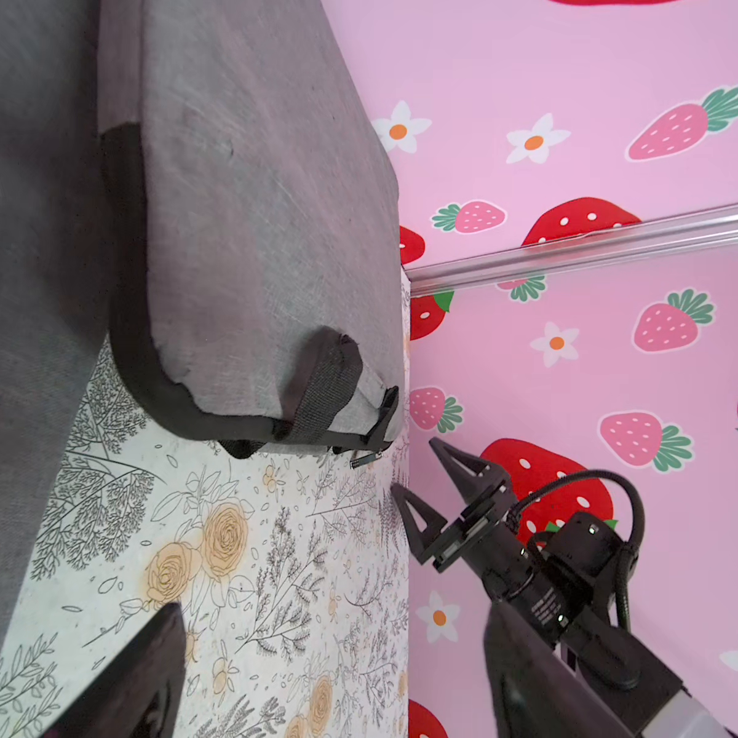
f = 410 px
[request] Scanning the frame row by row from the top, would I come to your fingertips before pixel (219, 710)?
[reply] Yes.
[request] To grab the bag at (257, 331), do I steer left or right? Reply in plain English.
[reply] left
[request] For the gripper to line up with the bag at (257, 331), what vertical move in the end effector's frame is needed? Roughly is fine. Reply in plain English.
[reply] You need 3 centimetres up.
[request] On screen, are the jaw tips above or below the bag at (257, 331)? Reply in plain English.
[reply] In the 2D image, the jaw tips are below the bag at (257, 331).
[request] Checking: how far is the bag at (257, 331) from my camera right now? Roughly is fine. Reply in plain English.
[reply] About 17 centimetres from the camera.
